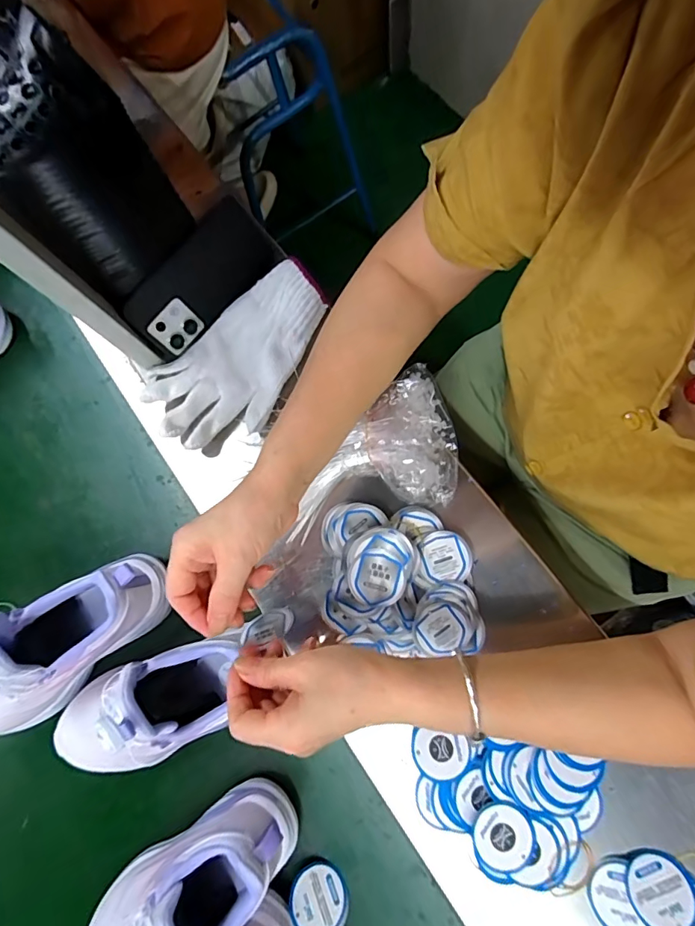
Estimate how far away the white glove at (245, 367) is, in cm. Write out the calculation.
Edges: (163, 435), (324, 302)
True size across the line of sight ~ 21.3 cm
Apparent size = sqrt((324 - 163)**2 + (435 - 302)**2) = 209 px
Focal length ~ 470 px
Depth = focal length * true size / apparent size = 470 * 21.3 / 209 = 47.9 cm
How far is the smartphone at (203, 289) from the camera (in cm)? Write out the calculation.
Edges: (139, 333), (256, 221)
True size across the line of sight ~ 17.1 cm
Apparent size = sqrt((256 - 139)**2 + (333 - 221)**2) = 162 px
Depth = focal length * true size / apparent size = 470 * 17.1 / 162 = 49.6 cm
